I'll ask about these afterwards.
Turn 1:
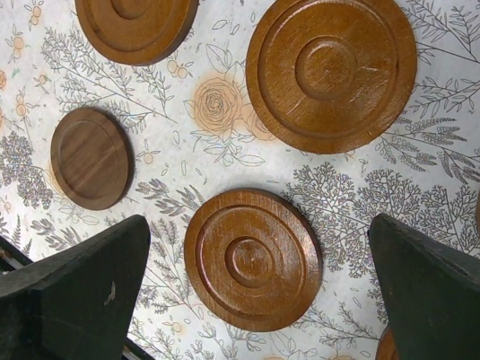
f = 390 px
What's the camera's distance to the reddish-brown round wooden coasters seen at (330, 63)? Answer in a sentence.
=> The depth is 0.24 metres.
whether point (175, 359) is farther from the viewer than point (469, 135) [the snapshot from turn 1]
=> yep
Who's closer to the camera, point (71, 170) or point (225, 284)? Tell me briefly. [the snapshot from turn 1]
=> point (225, 284)
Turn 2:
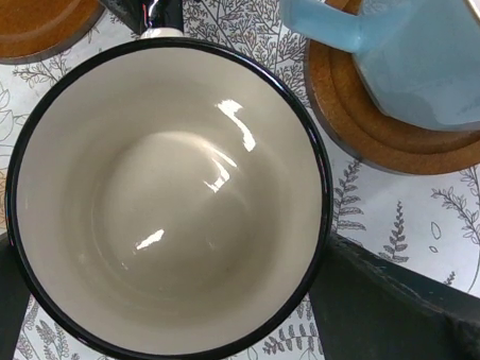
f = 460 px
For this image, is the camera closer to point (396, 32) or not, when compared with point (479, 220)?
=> yep
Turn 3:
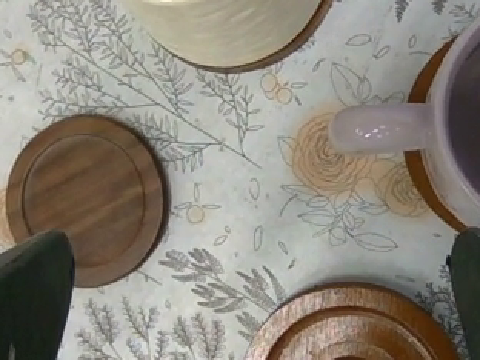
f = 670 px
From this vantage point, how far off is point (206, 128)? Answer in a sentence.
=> Its depth is about 0.35 metres.
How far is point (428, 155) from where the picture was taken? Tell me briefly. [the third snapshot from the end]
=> Close to 0.24 metres.
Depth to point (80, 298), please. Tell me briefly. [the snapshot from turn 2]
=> Maybe 0.12 metres.
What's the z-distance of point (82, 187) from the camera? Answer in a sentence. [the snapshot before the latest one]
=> It's 0.14 metres away.
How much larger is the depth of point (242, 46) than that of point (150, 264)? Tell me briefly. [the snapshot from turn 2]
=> Close to 0.09 metres.
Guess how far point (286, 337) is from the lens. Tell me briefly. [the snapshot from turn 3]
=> 0.33 metres, roughly.
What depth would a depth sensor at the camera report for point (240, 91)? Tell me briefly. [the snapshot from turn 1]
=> Close to 0.28 metres.
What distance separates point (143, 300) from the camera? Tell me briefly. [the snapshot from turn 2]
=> Somewhere near 0.14 metres.
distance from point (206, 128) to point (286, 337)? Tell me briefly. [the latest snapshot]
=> 0.11 metres or so.
